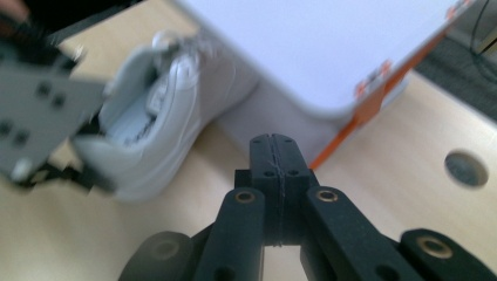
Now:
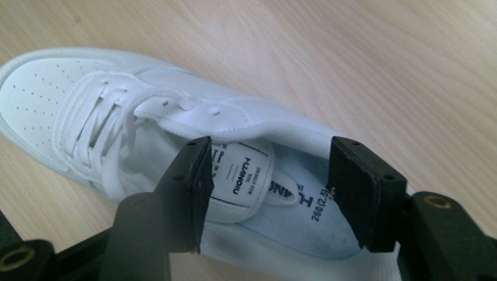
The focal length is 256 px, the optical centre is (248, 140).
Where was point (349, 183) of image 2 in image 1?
on the gripper
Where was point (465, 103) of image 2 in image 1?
out of view
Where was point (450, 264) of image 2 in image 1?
on the gripper
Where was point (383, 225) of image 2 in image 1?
on the gripper
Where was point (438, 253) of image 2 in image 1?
on the gripper
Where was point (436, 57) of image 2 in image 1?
out of view
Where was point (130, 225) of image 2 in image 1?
on the gripper
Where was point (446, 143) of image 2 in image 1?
out of view
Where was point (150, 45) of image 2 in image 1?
out of view
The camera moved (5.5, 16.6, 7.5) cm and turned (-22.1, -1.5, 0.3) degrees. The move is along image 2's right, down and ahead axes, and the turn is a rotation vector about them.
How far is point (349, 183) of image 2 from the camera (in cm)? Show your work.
In image 1: it moves with the camera, so can't triangulate
Depth ≈ 8.6 cm
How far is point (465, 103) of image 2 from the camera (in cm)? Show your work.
In image 1: out of view, so can't triangulate
Depth ≈ 21.1 cm
